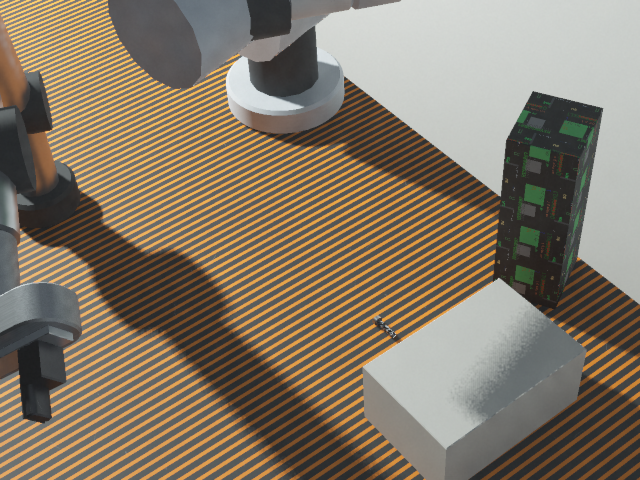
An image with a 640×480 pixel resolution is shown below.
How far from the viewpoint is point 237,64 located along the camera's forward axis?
4.345 ft

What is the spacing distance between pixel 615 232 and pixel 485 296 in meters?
0.663

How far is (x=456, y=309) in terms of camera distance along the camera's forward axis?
3.217 ft

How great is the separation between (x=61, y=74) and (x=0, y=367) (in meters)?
0.762

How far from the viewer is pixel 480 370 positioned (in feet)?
3.056

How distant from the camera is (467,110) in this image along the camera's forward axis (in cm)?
175.7

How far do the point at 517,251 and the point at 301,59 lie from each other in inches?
14.50

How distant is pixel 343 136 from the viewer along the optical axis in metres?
1.274

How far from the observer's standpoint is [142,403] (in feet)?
3.342

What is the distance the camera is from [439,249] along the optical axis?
3.734ft

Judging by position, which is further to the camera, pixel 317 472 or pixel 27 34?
pixel 27 34

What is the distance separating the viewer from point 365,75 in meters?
1.978

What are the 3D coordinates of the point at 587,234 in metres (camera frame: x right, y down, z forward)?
(0.407, -0.008, 1.645)

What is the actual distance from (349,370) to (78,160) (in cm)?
44.7

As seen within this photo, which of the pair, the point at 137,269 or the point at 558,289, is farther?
the point at 137,269

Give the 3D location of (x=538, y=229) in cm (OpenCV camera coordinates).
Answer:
(20.4, -1.0, 100.7)

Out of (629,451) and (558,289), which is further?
(558,289)
